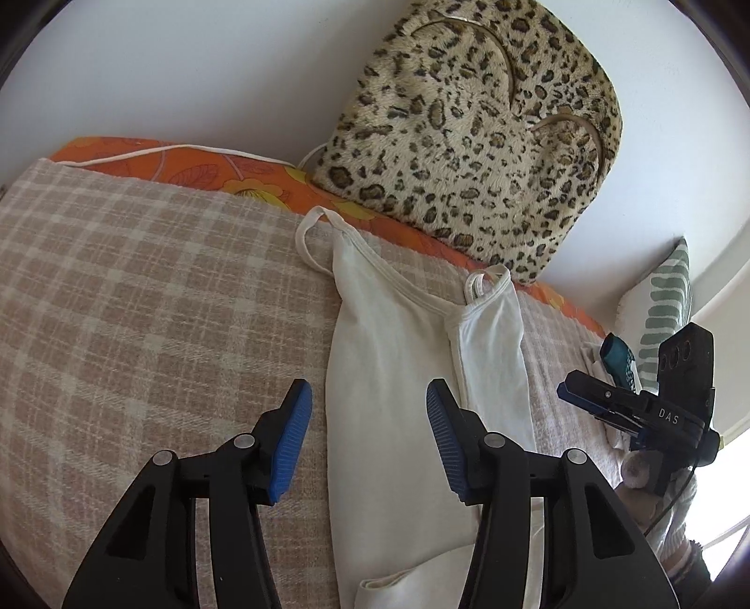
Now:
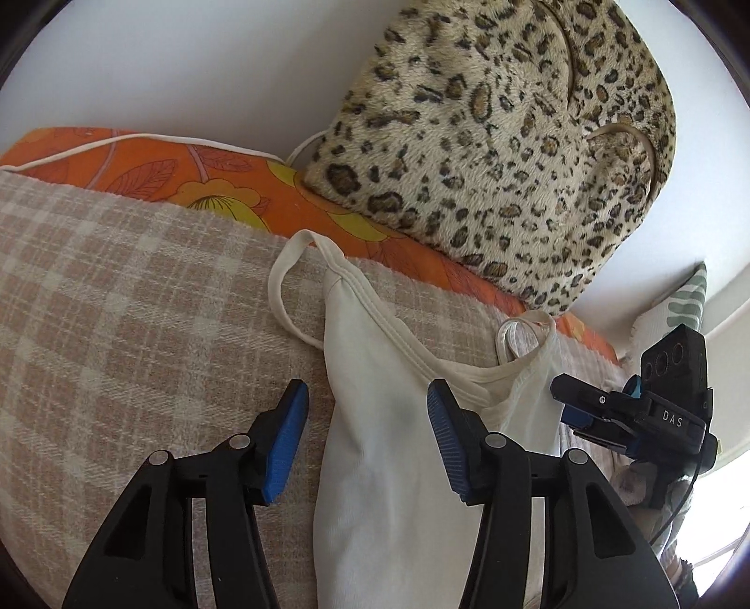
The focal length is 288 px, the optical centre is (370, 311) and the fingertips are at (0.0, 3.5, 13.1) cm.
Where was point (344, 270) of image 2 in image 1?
[347, 229]
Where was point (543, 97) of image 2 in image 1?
[488, 103]
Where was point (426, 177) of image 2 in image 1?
[400, 172]
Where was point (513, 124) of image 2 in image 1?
[463, 127]
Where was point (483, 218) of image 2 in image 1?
[448, 199]
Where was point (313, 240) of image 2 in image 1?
[323, 212]
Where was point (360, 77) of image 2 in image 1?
[349, 104]
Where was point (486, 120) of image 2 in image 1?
[442, 126]
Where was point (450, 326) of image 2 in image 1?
[424, 275]
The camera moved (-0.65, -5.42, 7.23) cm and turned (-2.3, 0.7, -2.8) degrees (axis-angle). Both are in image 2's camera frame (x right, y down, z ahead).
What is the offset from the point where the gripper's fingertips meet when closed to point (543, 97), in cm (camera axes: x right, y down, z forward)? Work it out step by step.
Match in image 1: (488, 103)
Lens distortion: too large to triangulate
Depth: about 15.8 cm
Right of the camera: about 14.6 cm
Down from the camera: about -18.0 cm
Offset = (right, down, depth) - fingertips = (14.6, -18.0, 15.8) - (0.0, 3.5, 13.1) = (14.6, -21.5, 2.7) cm
Between the fingers? no
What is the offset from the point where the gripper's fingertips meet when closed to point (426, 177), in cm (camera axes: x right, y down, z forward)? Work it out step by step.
Match in image 1: (400, 172)
Lens distortion: small
Without the rotation = (400, 172) rotated by (2.3, -0.7, 2.8) degrees = (404, 159)
Parallax in x = 404 - 426 = -22 px
Pixels from centre = 404 - 370 = 34 px
Depth = (focal length * move right - pixels from centre * move ahead) / parallax = (288 * (-0.65) - 34 * 7.23) / (-22) = (-187.2 - 245.82) / (-22) = -433.02 / (-22) = 19.7 cm
Right of the camera: about 4.2 cm
Down from the camera: about -10.1 cm
Offset = (right, down, depth) - fingertips = (4.2, -10.1, 19.7) - (0.0, 3.5, 13.1) = (4.2, -13.6, 6.6) cm
Between the fingers? no
